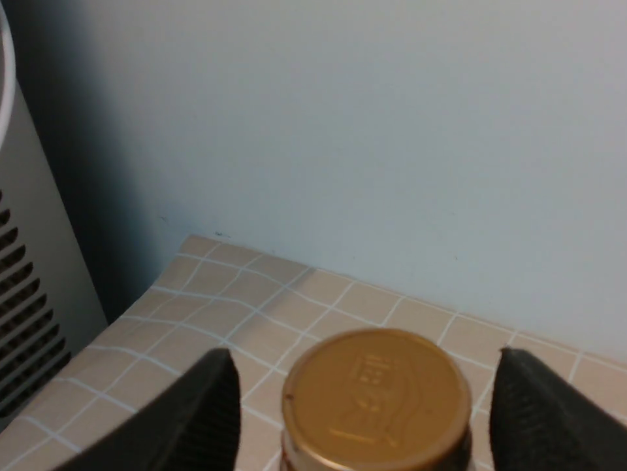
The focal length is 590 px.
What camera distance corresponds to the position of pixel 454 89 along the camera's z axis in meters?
0.354

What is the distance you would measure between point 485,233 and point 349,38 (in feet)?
0.519

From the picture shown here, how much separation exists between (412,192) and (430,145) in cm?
4.1

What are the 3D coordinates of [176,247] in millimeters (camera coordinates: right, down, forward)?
(-131, 12, 579)

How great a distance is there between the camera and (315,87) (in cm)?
40.2

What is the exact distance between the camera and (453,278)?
0.438 meters

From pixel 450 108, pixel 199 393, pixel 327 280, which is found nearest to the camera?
pixel 199 393

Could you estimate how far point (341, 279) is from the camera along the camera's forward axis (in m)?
0.498

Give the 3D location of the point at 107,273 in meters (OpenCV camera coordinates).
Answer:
(-0.225, 0.041, 0.668)

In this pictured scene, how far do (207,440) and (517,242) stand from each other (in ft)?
1.102

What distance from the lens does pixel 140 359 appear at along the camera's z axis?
44.4 cm

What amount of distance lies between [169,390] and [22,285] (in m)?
0.387

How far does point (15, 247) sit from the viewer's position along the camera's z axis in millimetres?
426

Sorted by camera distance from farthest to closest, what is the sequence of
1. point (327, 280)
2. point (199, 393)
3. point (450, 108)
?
point (327, 280)
point (450, 108)
point (199, 393)

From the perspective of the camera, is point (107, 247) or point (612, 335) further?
point (107, 247)

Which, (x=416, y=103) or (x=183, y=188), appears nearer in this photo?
(x=416, y=103)

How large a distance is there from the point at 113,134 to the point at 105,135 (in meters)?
0.012

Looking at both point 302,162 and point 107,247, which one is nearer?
point 302,162

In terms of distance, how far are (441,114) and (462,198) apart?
2.38 inches

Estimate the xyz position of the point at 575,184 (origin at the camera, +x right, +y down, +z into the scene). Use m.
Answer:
(0.159, -0.031, 0.349)

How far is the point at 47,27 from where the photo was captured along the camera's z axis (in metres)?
0.495

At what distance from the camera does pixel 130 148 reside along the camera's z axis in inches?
20.85

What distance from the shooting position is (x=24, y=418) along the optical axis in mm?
402
